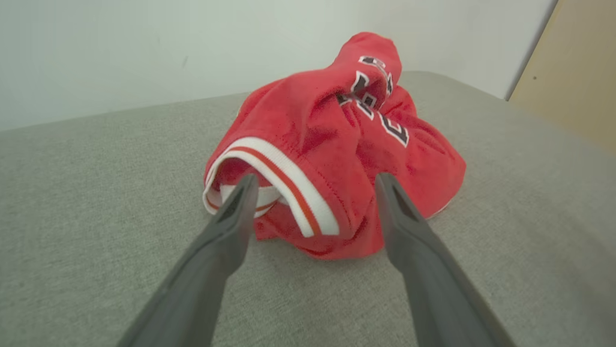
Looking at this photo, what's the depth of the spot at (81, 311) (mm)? 144 millimetres
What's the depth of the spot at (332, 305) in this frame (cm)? 16.6 centimetres
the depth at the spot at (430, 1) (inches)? 28.0 inches
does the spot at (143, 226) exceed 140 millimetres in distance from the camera Yep
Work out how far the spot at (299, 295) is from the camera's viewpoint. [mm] 168 millimetres
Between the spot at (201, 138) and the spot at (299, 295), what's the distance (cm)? 18.0 centimetres
